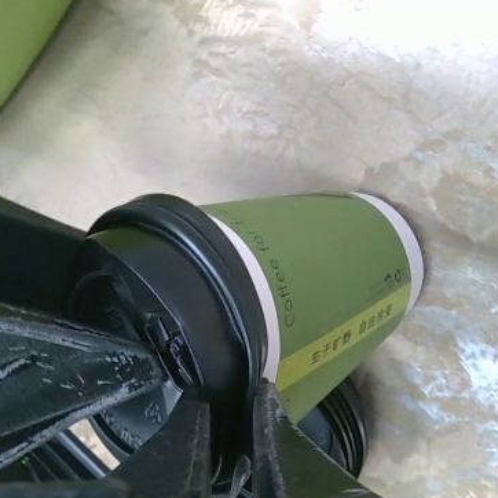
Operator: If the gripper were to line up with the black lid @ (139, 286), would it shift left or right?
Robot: Left!
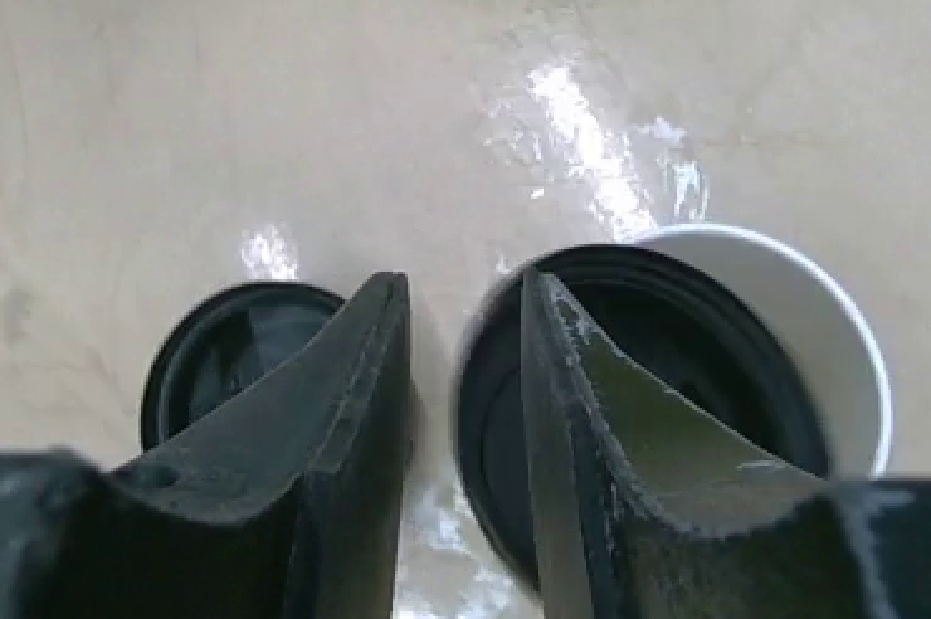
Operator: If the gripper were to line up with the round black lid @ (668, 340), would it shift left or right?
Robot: Right!
